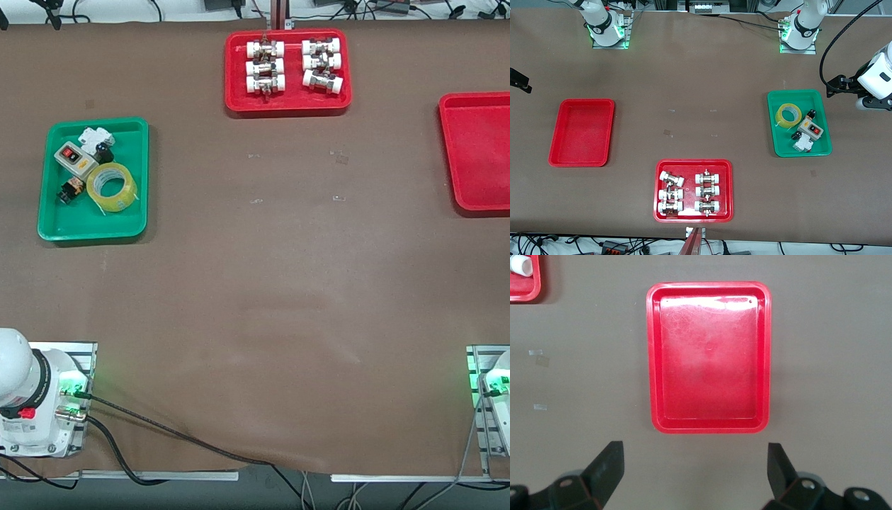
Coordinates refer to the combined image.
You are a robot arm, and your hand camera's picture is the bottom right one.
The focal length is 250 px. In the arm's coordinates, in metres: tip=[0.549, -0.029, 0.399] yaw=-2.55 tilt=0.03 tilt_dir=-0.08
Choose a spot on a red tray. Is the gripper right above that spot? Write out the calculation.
Red tray: at (654, 364)
Where the gripper would land: (711, 367)
Error right in the image ≈ -0.123 m
Error up in the image ≈ 0.012 m
Image right, in the arm's axes = (cos(yaw), sin(yaw)) = (cos(-2.55), sin(-2.55)) = (-0.830, -0.558)
Image up, in the arm's axes = (-sin(yaw), cos(yaw)) = (0.558, -0.830)
Move = error right × image right + error up × image up = -0.123 × (-0.830, -0.558) + 0.012 × (0.558, -0.830) = (0.109, 0.059) m
Goal = tip + move = (0.549, -0.029) + (0.109, 0.059) = (0.658, 0.030) m
Length of the move = √(0.109² + 0.059²) = 0.124 m
Lined up (within 0.02 m)? 0.124 ≥ 0.02, so no
